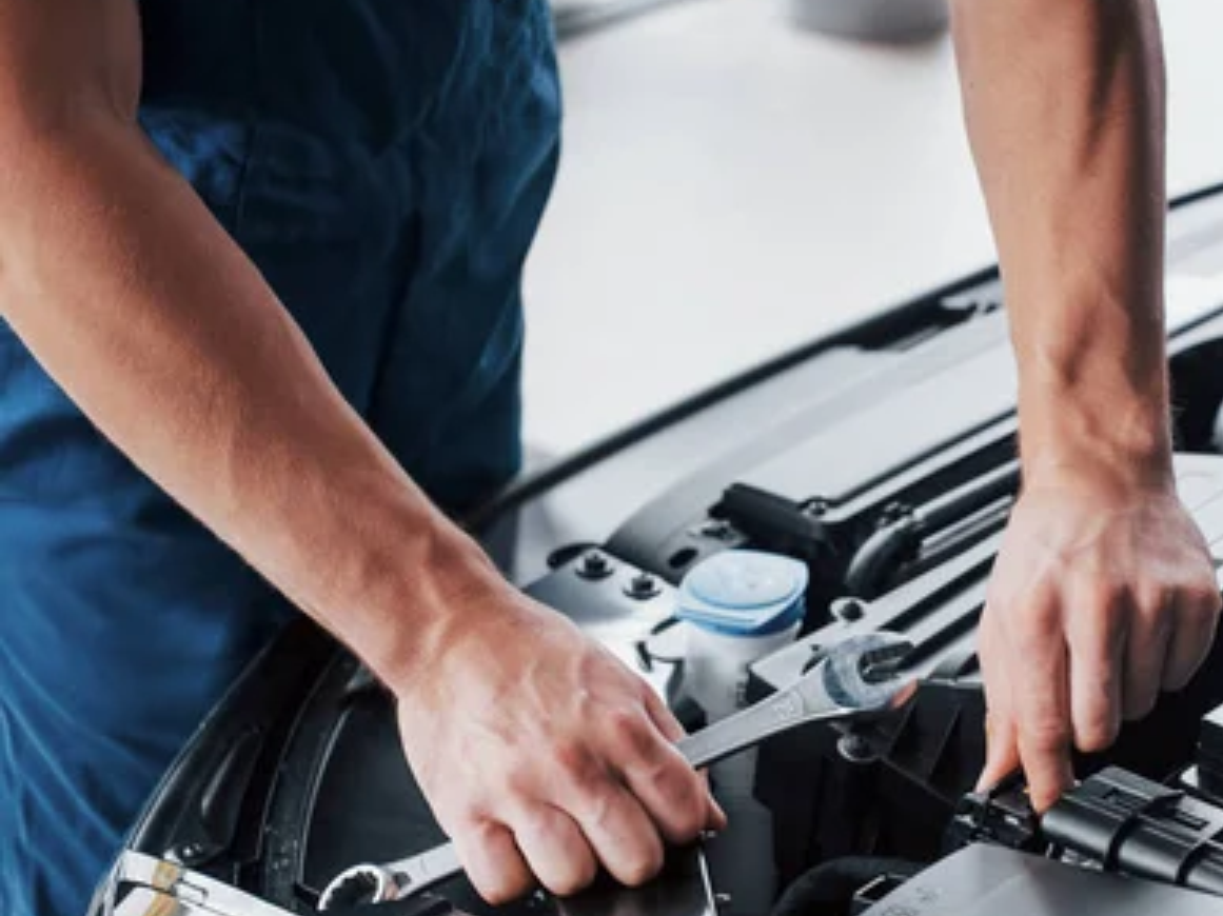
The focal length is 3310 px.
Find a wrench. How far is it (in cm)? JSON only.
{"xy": [791, 709], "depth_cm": 137.6}
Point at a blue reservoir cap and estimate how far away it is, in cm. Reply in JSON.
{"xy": [744, 592], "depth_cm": 148.5}
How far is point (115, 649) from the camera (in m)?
1.59
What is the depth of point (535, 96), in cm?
170.7
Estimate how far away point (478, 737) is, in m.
1.34
